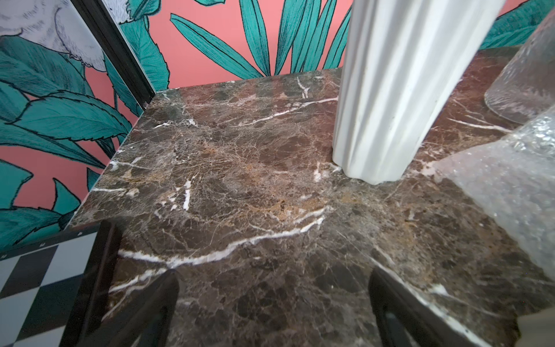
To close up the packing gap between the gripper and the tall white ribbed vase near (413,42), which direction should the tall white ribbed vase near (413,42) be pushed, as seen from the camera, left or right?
left
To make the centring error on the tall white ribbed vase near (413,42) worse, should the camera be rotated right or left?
left
